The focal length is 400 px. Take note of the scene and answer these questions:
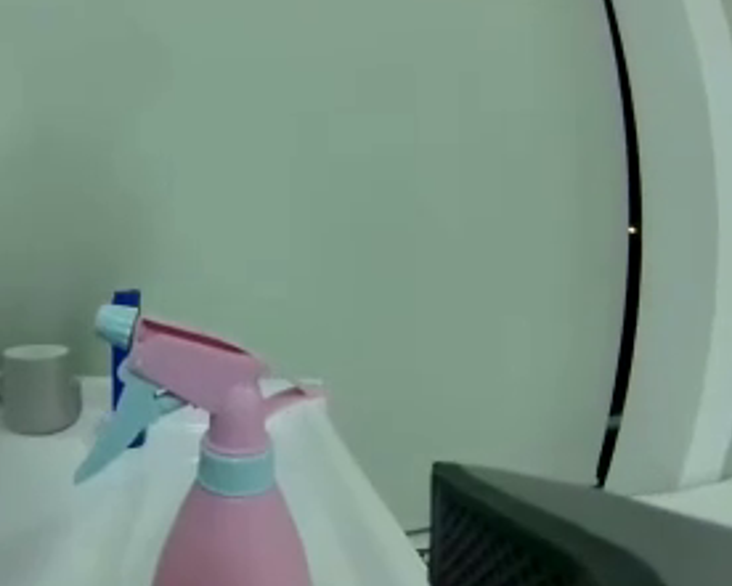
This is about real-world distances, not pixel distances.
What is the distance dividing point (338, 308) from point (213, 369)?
526mm

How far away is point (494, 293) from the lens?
775 mm

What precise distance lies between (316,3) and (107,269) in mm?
583

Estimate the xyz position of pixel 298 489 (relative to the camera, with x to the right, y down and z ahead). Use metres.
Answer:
(-0.053, 0.182, 0.354)

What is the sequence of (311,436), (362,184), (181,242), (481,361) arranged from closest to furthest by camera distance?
(311,436)
(181,242)
(362,184)
(481,361)

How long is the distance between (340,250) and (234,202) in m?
0.188

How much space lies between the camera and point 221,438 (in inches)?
5.67

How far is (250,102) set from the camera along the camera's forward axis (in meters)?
0.589

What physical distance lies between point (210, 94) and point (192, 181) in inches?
5.90

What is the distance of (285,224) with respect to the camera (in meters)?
0.626

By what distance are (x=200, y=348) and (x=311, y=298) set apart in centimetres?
50.9

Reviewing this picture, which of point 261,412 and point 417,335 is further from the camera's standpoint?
point 417,335

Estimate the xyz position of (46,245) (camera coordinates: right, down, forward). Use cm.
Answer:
(-49.0, -7.5, 48.7)

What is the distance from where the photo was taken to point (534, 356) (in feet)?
2.708

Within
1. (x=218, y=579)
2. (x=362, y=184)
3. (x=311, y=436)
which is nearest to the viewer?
(x=218, y=579)

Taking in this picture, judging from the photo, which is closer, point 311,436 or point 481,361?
point 311,436

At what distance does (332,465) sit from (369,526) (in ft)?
0.343

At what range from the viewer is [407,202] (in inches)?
27.43

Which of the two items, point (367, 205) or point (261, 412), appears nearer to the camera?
point (261, 412)

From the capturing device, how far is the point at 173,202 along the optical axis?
559 mm

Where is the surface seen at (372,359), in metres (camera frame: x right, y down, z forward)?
(0.013, 0.112, 0.703)

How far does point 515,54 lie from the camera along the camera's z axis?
2.492 ft

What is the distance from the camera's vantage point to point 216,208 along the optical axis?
58.4 cm
